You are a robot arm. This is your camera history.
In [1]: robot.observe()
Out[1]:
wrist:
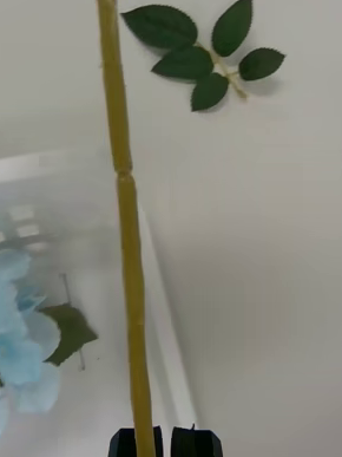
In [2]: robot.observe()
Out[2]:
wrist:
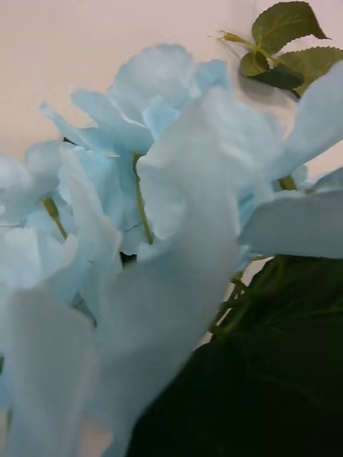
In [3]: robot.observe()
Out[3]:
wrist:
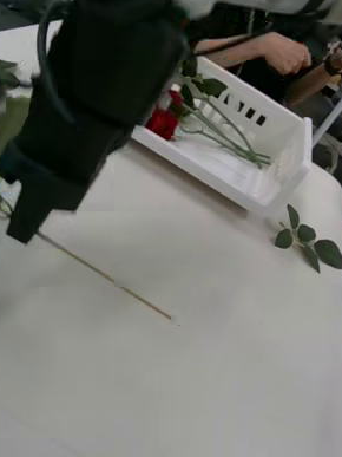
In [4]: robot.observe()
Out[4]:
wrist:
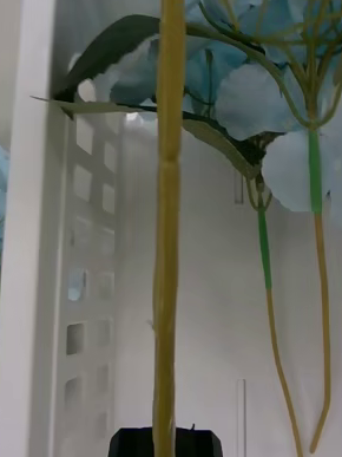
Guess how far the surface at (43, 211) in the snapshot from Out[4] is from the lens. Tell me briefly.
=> Around 19.5 cm.
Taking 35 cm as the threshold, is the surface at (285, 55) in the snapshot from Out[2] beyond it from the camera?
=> no
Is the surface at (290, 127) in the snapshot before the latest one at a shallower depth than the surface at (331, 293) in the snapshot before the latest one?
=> no
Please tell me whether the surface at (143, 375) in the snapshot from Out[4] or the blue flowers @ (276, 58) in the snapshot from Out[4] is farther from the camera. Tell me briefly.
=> The surface at (143, 375) in the snapshot from Out[4] is more distant.
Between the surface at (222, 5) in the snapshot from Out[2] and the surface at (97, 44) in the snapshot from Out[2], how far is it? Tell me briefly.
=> Close to 10.0 cm.
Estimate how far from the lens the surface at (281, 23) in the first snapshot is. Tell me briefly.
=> Roughly 46.5 cm.
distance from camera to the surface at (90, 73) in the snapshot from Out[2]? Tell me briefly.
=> 15.4 cm or so.
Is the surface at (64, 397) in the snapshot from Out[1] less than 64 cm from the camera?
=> yes
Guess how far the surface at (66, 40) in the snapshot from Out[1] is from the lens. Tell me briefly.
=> The surface at (66, 40) in the snapshot from Out[1] sits about 41.6 cm away.
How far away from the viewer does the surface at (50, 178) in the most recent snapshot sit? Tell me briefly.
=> Close to 19.8 cm.
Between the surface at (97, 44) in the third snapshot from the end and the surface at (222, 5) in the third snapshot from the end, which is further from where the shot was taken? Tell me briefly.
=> The surface at (222, 5) in the third snapshot from the end is further away.
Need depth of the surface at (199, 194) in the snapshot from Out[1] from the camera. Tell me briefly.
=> I'd say 40.9 cm.
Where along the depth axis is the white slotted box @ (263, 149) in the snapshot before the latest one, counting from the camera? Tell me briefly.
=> 90.0 cm, roughly.
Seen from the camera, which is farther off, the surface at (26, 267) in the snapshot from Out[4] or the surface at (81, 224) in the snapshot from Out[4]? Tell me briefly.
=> It would be the surface at (81, 224) in the snapshot from Out[4].
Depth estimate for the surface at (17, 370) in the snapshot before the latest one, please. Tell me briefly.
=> It's about 36.6 cm away.
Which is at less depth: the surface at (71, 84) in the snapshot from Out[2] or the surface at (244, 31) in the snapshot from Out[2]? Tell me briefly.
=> Looks like the surface at (71, 84) in the snapshot from Out[2].
